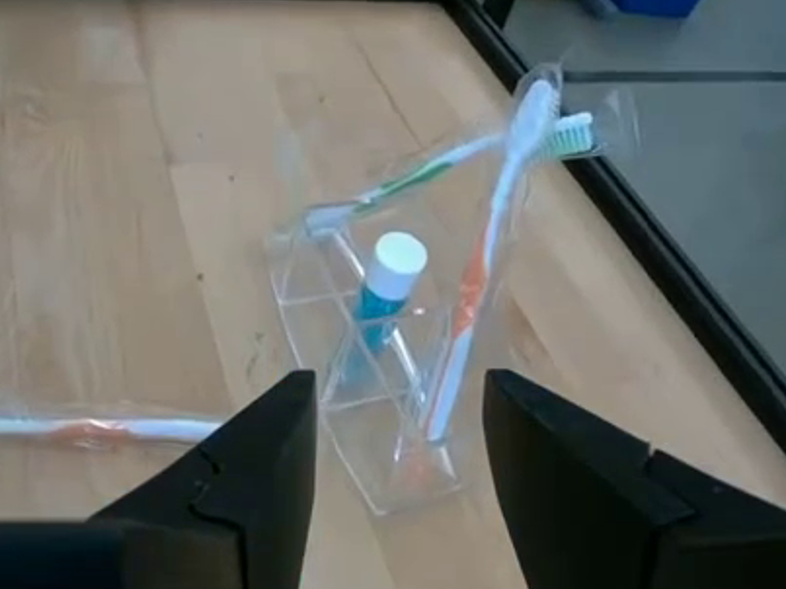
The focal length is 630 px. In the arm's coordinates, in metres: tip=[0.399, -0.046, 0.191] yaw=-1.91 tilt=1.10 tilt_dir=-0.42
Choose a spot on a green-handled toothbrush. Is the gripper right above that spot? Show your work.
Green-handled toothbrush: at (418, 174)
Spot straight below the gripper: below the picture
Offset right in the picture ≈ 0.041 m
Offset up in the picture ≈ 0.186 m
Picture right, in the arm's axes = (cos(yaw), sin(yaw)) = (cos(-1.91), sin(-1.91)) = (-0.333, -0.943)
Picture up, in the arm's axes = (-sin(yaw), cos(yaw)) = (0.943, -0.333)
Move = offset right × picture right + offset up × picture up = 0.041 × (-0.333, -0.943) + 0.186 × (0.943, -0.333) = (0.162, -0.101) m
Target = tip + move = (0.399, -0.046) + (0.162, -0.101) = (0.561, -0.147) m
Length of the move = √(0.162² + (-0.101)²) = 0.191 m
Lined up (within 0.02 m)? 0.191 ≥ 0.02, so no
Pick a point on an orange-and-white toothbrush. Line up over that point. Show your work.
Orange-and-white toothbrush: at (478, 266)
Spot straight below the gripper: below the picture
Offset right in the picture ≈ 0.061 m
Offset up in the picture ≈ 0.121 m
Picture right, in the arm's axes = (cos(yaw), sin(yaw)) = (cos(-1.91), sin(-1.91)) = (-0.333, -0.943)
Picture up, in the arm's axes = (-sin(yaw), cos(yaw)) = (0.943, -0.333)
Move = offset right × picture right + offset up × picture up = 0.061 × (-0.333, -0.943) + 0.121 × (0.943, -0.333) = (0.094, -0.098) m
Target = tip + move = (0.399, -0.046) + (0.094, -0.098) = (0.493, -0.144) m
Length of the move = √(0.094² + (-0.098)²) = 0.136 m
Lined up to begin with (within 0.02 m)? 0.136 ≥ 0.02, so no
